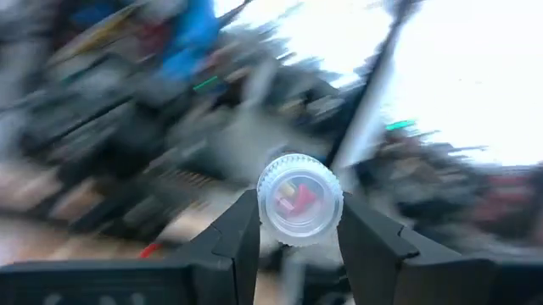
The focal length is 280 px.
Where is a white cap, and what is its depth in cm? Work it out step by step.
Position in the image: (299, 187)
Edge pixels: (294, 153), (306, 245)
Size in pixels = √((306 - 294)² + (245 - 153)²) = 93 px
True size ≈ 3.3 cm
Depth = focal length × true size / size in pixels = 280 × 3.3 / 93 = 9.9 cm
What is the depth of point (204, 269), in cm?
4.5
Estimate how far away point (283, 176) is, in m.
0.095
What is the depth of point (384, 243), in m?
0.067
